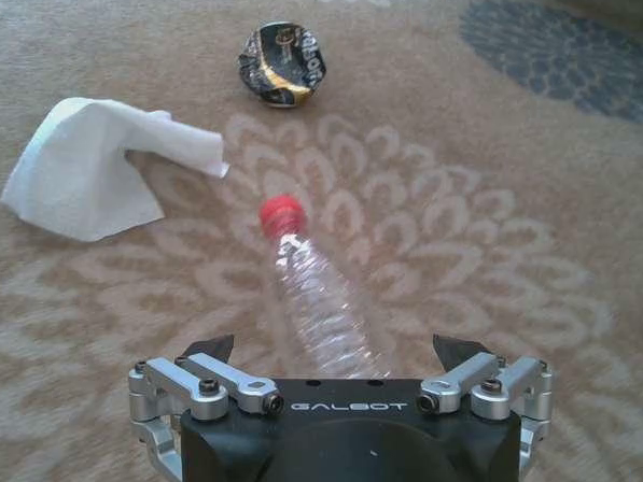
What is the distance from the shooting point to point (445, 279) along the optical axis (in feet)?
1.086

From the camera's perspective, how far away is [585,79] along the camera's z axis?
0.620m

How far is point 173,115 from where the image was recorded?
0.413 meters

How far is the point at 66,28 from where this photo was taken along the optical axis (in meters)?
0.482

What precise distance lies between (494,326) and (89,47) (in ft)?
1.643

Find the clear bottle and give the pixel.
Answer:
(317,302)

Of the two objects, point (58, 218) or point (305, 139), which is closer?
point (58, 218)

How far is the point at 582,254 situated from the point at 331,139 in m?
0.257

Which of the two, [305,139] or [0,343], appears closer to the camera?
[0,343]

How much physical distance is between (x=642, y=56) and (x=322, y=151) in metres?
0.648

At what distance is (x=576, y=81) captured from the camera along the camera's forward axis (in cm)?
61.0

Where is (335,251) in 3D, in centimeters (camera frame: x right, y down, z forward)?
(1.1, 0.8, 33.3)

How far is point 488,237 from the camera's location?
373 mm

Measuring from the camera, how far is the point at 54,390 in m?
0.230

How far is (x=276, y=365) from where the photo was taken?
10.26 inches

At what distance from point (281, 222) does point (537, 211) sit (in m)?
0.260

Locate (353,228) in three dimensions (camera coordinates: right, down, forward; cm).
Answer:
(2.7, -1.0, 35.3)

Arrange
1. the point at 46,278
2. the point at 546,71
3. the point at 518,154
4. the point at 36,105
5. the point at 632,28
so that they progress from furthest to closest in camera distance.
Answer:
the point at 632,28, the point at 546,71, the point at 518,154, the point at 36,105, the point at 46,278
